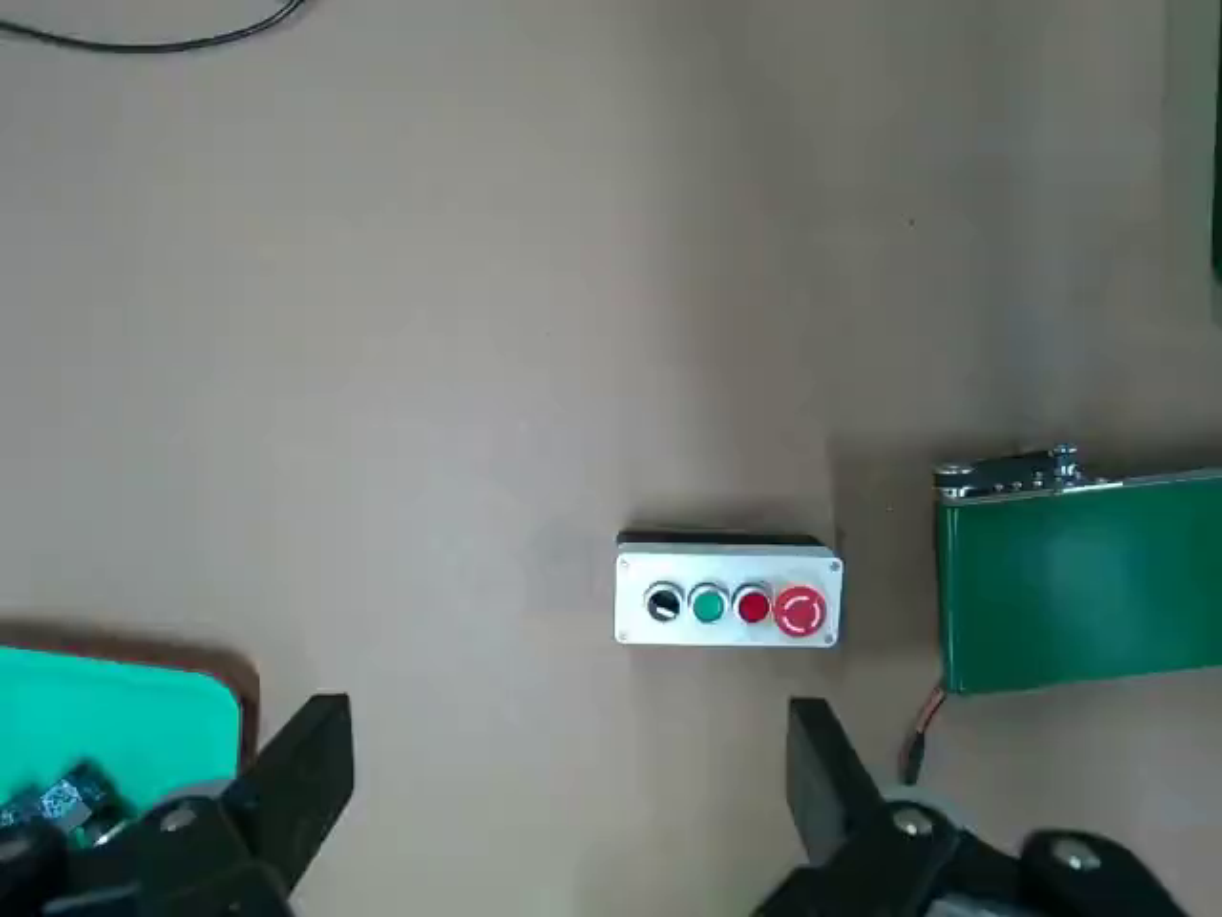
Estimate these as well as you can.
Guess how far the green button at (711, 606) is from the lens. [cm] 54.8 cm
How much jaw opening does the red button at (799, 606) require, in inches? 1.4 in
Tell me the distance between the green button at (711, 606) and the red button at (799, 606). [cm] 6.4 cm
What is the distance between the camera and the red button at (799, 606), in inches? 21.3 in
